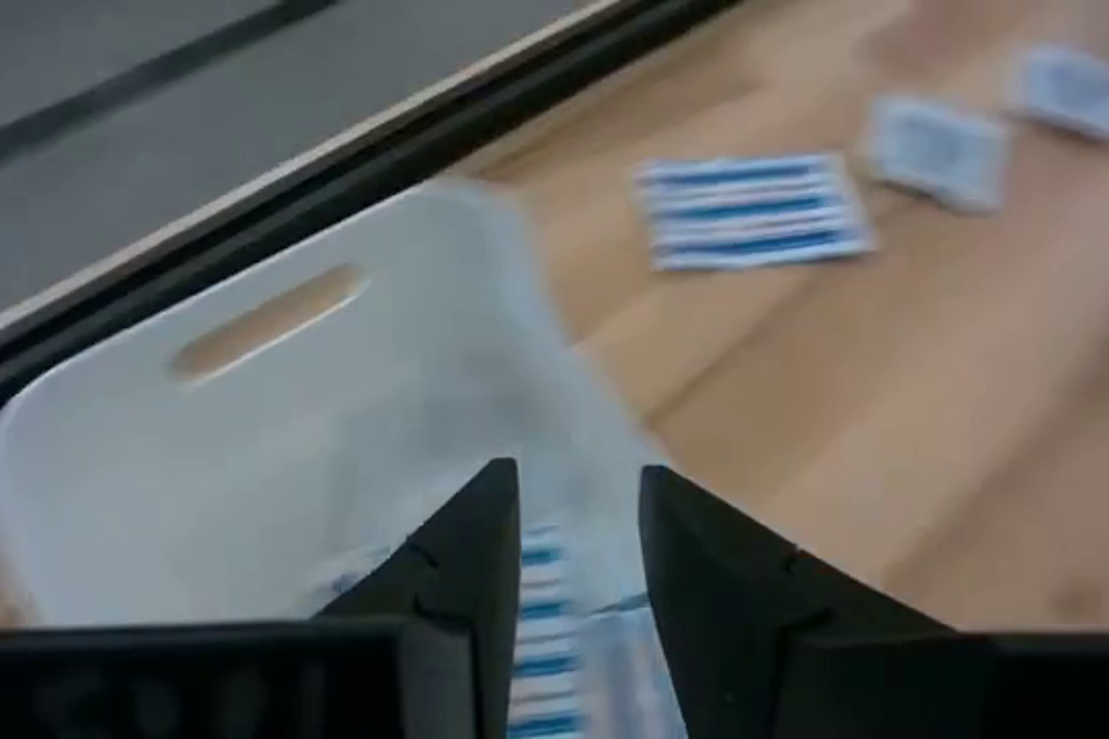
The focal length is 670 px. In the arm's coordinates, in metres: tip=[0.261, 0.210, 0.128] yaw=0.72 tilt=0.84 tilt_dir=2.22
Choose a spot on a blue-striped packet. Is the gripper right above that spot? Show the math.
Blue-striped packet: at (543, 614)
Where the gripper would land: (534, 604)
Gap right in the image ~ 0.002 m
Gap up in the image ~ -0.003 m
Image right, in the arm's axes = (cos(yaw), sin(yaw)) = (cos(0.72), sin(0.72)) = (0.752, 0.659)
Image up, in the arm's axes = (-sin(yaw), cos(yaw)) = (-0.659, 0.752)
Move = gap right * image right + gap up * image up = 0.002 * (0.752, 0.659) + (-0.003) * (-0.659, 0.752) = (0.003, -0.001) m
Target = tip + move = (0.261, 0.210) + (0.003, -0.001) = (0.264, 0.209) m
Distance to move = sqrt(0.003**2 + (-0.001)**2) = 0.003 m
Lined up (within 0.02 m)? 0.003 < 0.02, so yes
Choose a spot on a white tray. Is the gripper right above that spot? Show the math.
White tray: at (255, 444)
Where the gripper would land: (534, 604)
Gap right in the image ~ -0.092 m
Gap up in the image ~ 0.048 m
Image right, in the arm's axes = (cos(yaw), sin(yaw)) = (cos(0.72), sin(0.72)) = (0.752, 0.659)
Image up, in the arm's axes = (-sin(yaw), cos(yaw)) = (-0.659, 0.752)
Move = gap right * image right + gap up * image up = -0.092 * (0.752, 0.659) + 0.048 * (-0.659, 0.752) = (-0.101, -0.025) m
Target = tip + move = (0.261, 0.210) + (-0.101, -0.025) = (0.160, 0.185) m
Distance to move = sqrt((-0.101)**2 + (-0.025)**2) = 0.104 m
Lined up (within 0.02 m)? 0.104 >= 0.02, so no
